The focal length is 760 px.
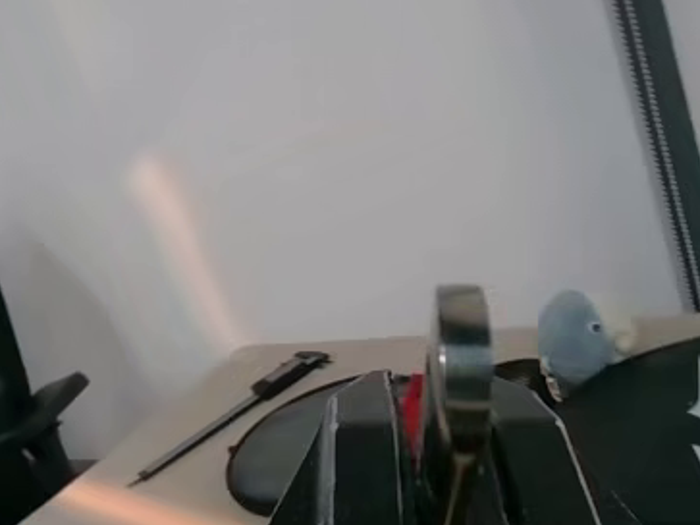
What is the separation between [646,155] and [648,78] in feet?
0.276

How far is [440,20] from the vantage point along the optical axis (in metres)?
0.879

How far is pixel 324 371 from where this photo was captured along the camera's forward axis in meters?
0.803

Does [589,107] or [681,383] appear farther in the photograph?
[589,107]

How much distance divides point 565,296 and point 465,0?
422 millimetres

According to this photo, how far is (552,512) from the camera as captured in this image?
64 millimetres

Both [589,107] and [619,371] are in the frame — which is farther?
[589,107]

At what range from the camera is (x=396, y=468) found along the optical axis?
0.228 feet

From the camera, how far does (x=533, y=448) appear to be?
2.88 inches

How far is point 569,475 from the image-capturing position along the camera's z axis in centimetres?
6.9

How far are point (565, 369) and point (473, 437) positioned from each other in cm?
50.7

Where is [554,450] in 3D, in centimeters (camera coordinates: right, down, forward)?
(2.0, 1.8, 7.3)

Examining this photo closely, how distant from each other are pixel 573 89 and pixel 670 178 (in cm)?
14.0

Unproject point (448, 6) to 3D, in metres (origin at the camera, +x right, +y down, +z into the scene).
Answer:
(0.109, -0.281, 0.869)

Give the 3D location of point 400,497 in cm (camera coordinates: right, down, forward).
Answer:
(0.4, 2.1, 6.6)

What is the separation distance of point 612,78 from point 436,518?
82.2cm

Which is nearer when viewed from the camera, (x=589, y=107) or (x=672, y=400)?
(x=672, y=400)

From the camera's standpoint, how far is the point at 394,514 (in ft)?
0.208

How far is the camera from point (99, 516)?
2.304 ft

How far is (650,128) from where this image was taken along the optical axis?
79.8cm
